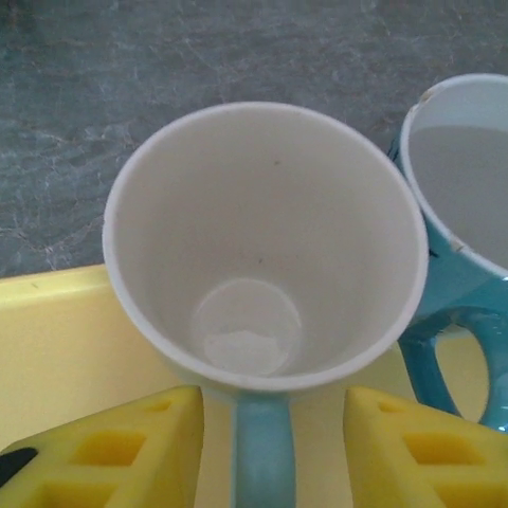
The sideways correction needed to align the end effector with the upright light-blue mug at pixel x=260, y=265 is 6 mm to the left.
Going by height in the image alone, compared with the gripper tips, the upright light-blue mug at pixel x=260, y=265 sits higher.
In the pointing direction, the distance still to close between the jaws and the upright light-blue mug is 83 mm.
